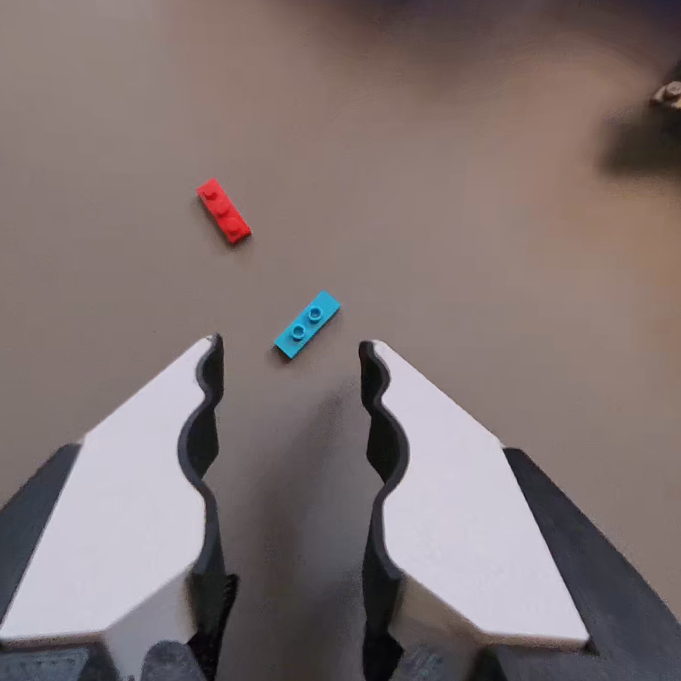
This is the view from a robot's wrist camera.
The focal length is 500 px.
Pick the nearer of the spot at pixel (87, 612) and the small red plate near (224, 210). The spot at pixel (87, 612), by the look of it.
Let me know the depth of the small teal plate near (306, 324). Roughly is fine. It's about 167 millimetres away.
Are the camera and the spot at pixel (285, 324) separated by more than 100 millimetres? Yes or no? yes
